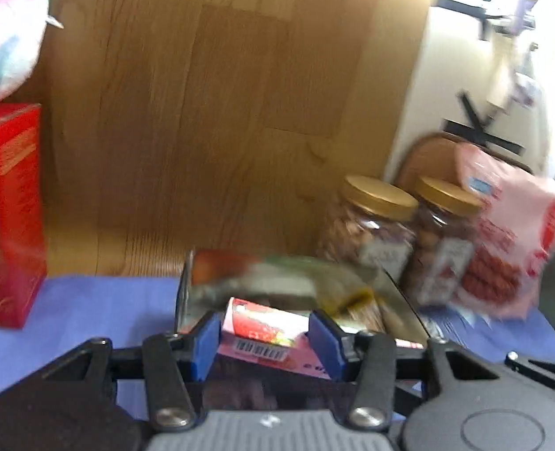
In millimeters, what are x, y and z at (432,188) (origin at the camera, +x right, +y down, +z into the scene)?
(194, -48, 379)

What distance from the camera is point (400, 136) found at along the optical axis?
1.346 ft

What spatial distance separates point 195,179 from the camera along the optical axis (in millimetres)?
370

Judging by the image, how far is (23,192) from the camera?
9.52 inches

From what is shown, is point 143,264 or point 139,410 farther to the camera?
point 143,264

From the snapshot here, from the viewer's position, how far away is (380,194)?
0.36 m

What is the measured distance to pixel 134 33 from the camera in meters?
0.27

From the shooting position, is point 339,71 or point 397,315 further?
point 339,71

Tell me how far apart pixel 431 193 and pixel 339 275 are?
0.551 ft

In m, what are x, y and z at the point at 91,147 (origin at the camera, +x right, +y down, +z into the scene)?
(-0.204, -0.088, 0.315)

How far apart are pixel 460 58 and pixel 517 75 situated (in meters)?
0.09

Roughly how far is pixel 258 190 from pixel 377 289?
183 millimetres

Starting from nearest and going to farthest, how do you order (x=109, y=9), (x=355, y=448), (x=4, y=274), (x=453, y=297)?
(x=355, y=448) < (x=4, y=274) < (x=109, y=9) < (x=453, y=297)

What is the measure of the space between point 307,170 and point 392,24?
21.4cm

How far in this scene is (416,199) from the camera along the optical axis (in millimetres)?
401

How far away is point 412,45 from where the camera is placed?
13.48 inches

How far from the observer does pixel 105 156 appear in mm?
325

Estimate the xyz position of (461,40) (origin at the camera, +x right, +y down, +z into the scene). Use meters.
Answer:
(0.260, -0.264, 0.357)

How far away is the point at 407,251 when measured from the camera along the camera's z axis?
0.37 meters

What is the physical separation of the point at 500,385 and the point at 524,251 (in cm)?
44.9

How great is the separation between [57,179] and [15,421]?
35.1 cm

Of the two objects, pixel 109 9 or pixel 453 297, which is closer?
pixel 109 9

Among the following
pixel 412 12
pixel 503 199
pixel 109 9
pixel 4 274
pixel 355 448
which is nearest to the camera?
pixel 355 448
